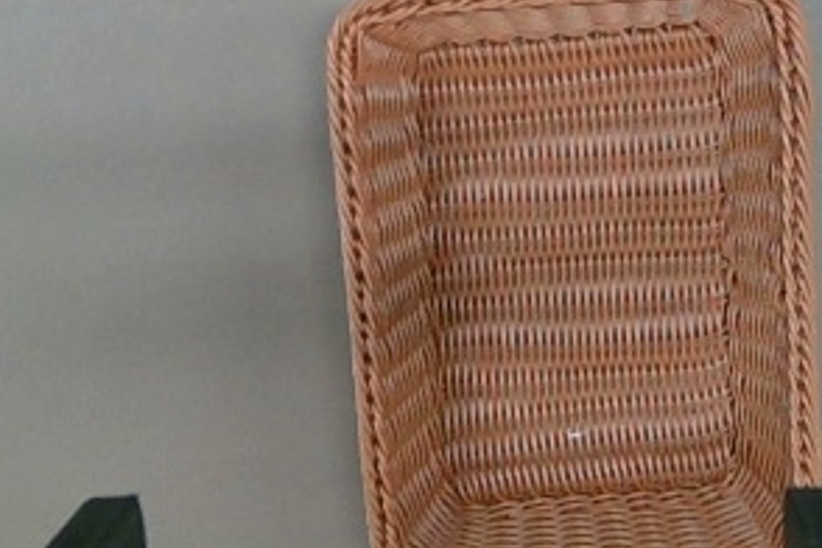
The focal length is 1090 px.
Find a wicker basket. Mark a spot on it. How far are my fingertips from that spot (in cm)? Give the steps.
Where the fingertips would meet: pixel (467, 510), depth ≈ 16.4 cm
Wicker basket: pixel (571, 155), depth ≈ 60.2 cm
Forward = object depth − fingertip depth = 60.2 − 16.4 = 43.8 cm
Right of the fingertips ≈ 2.9 cm
Down from the fingertips ≈ -3.8 cm
Straight-line distance = √(forward² + right² + down²) = √(43.8² + 2.9² + (-3.8)²) = 44.1 cm
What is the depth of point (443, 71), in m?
0.602
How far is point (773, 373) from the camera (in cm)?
57.5
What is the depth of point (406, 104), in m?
0.600
